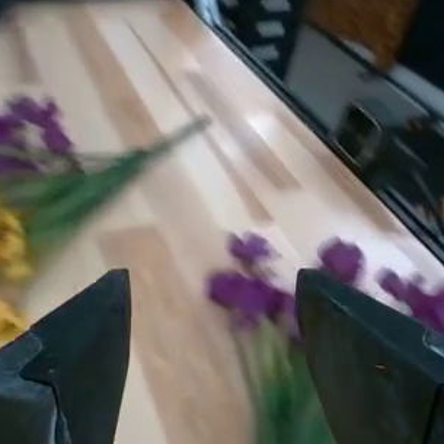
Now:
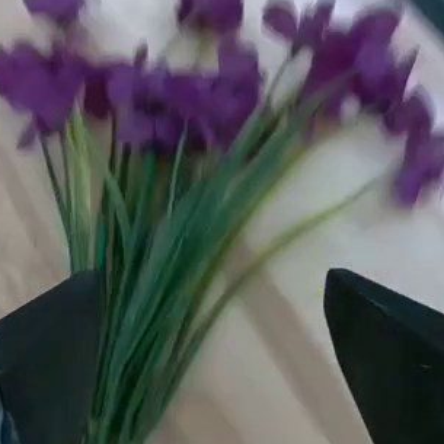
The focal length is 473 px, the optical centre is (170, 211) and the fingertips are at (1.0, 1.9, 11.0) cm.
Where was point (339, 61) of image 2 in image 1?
[428, 312]
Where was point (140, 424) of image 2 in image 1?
out of view
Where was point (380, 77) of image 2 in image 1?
out of view
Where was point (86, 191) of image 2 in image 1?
[264, 365]
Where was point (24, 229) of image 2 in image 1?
[218, 381]
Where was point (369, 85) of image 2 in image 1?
out of view
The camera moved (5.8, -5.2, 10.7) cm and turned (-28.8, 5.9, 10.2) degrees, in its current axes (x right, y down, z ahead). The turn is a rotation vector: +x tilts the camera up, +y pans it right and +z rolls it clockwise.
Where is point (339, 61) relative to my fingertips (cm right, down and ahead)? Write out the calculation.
Same point in image 1: (428, 312)
Lens distortion: small, but the parallax is too slight for a reliable depth
Depth by eye ≈ 17.3 cm
Right of the camera = (x − centre x) × depth ÷ focal length = (339 − 170) × 17.3 ÷ 473 = 6.2 cm
Down from the camera = (y − centre y) × depth ÷ focal length = (61 − 211) × 17.3 ÷ 473 = -5.5 cm
From the fingertips = (right, down, depth) − fingertips = (6.2, -5.5, 17.3) − (1.0, 1.9, 11.0) = (5.2, -7.4, 6.3) cm
Would closing now pinch that exact spot? no
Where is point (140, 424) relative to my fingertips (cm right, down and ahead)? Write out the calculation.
Same point in image 1: out of view, so can't triangulate
Depth by eye ≈ 14.4 cm
Right of the camera = (x − centre x) × depth ÷ focal length = (140 − 170) × 14.4 ÷ 473 = -0.9 cm
Down from the camera = (y − centre y) × depth ÷ focal length = (424 − 211) × 14.4 ÷ 473 = 6.5 cm
From the fingertips = (right, down, depth) − fingertips = (-0.9, 6.5, 14.4) − (1.0, 1.9, 11.0) = (-1.9, 4.6, 3.4) cm
Would closing now pinch that exact spot? no
